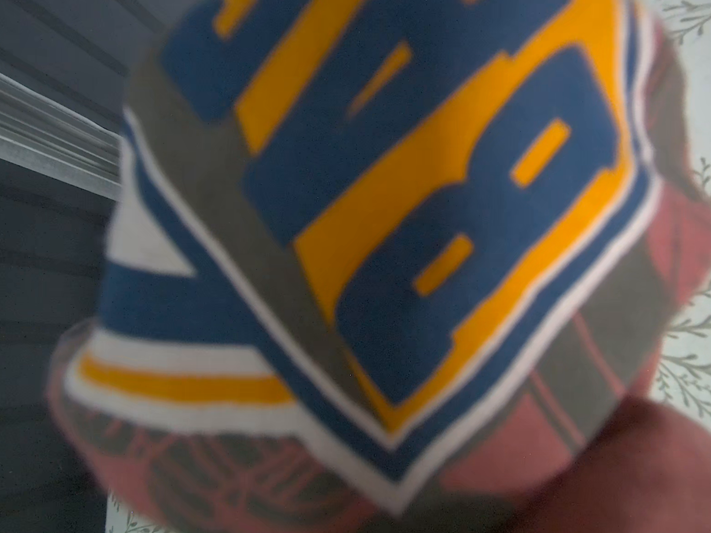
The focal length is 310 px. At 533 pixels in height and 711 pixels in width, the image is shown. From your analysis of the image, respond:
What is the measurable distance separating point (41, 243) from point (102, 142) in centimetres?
11.1

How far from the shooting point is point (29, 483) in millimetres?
248

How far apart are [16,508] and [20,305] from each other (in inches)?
5.58

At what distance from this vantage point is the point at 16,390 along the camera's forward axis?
25.6 centimetres

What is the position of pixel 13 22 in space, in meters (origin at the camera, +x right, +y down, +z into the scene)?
(-0.250, -0.168, 0.239)

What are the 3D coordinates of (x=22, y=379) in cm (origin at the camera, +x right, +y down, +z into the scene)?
(-26.3, 8.4, 26.0)

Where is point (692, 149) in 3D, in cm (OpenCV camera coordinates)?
(14.2, -4.6, 12.2)

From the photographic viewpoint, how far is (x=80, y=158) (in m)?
0.328

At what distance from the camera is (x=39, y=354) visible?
0.895ft

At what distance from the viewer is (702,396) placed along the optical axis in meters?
0.107

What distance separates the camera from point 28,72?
0.895 ft

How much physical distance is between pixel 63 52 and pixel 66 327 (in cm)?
21.8

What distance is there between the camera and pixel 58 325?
0.289 meters

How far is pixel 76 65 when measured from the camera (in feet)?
0.897

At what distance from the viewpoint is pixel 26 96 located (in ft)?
0.936

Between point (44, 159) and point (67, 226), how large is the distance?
61 millimetres

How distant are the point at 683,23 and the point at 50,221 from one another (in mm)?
475

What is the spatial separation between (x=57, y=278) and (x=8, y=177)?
0.299 ft
